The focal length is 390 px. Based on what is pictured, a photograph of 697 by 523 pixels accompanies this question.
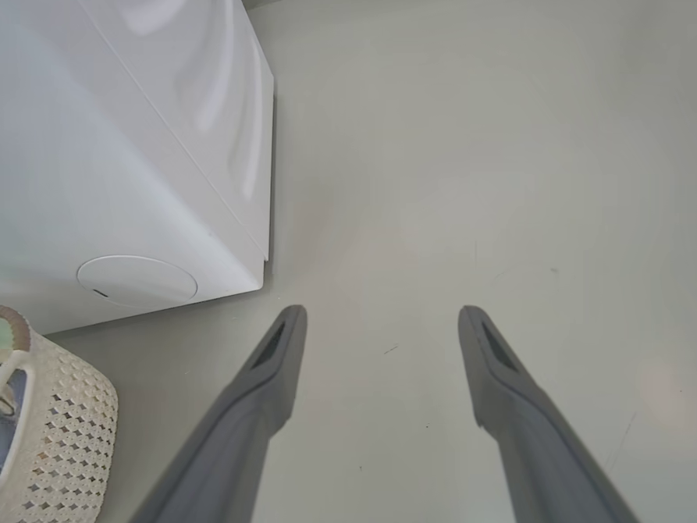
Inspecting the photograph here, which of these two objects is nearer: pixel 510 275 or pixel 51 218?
pixel 51 218

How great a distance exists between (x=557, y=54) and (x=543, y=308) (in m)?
0.39

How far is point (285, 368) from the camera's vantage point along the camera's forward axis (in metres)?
0.08

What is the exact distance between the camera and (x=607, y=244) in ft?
1.18

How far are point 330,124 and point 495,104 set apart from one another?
8.93 inches

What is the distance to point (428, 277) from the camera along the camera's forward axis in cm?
39.3

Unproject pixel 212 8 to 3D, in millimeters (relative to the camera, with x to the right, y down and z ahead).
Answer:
(-153, -286, 434)

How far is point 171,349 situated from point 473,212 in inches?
14.09

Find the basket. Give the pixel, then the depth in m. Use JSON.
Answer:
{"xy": [57, 434], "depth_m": 0.323}

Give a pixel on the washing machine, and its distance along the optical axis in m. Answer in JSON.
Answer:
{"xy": [65, 130], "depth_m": 0.230}

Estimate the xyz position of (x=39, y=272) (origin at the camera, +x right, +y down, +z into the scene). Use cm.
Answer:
(-27.4, 1.0, 35.3)

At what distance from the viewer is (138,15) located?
28.2 centimetres

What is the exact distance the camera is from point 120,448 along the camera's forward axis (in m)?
0.39

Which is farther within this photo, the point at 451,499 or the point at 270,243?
the point at 270,243

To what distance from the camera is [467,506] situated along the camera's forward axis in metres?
0.29

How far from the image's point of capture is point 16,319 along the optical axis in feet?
1.07

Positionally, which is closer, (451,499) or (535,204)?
(451,499)

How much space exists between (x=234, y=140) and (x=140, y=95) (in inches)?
6.12

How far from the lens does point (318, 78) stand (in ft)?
2.06
